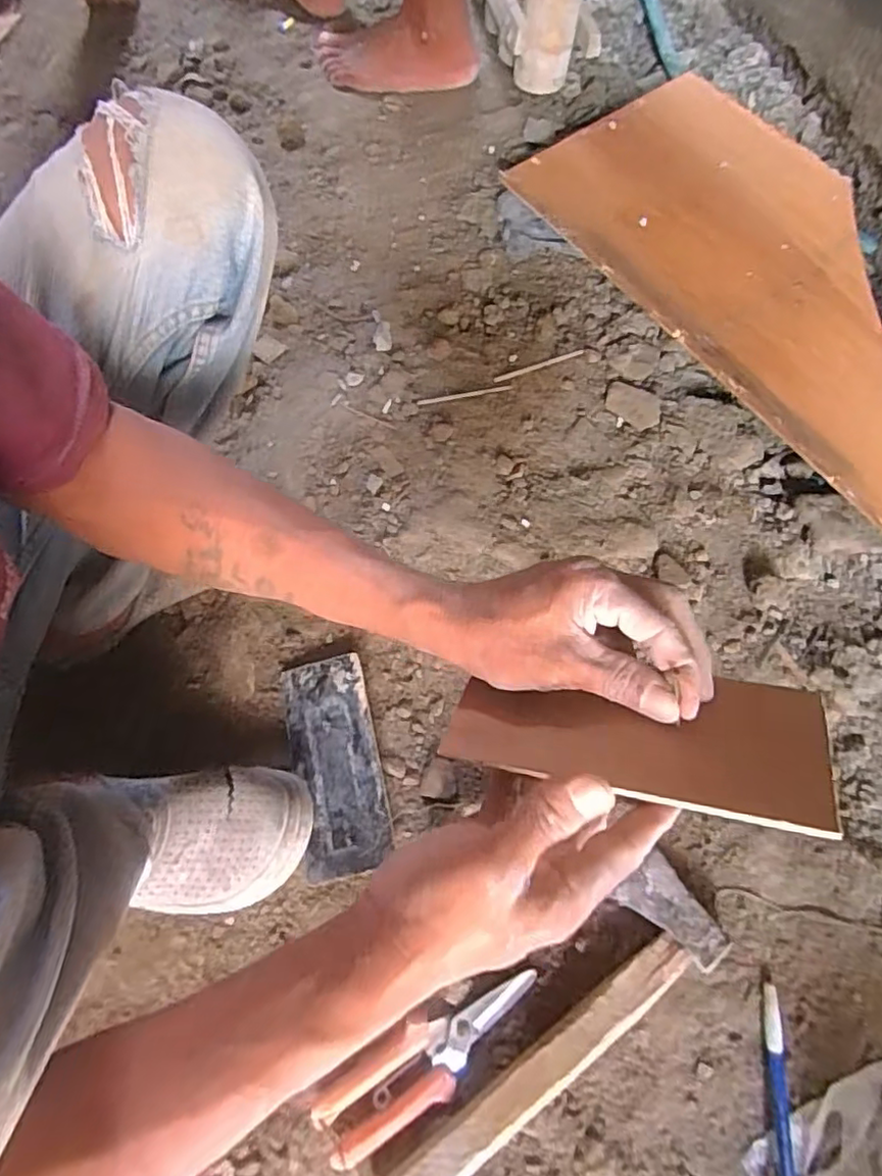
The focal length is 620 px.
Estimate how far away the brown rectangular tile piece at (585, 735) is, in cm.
30.4
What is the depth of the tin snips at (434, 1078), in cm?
44.4
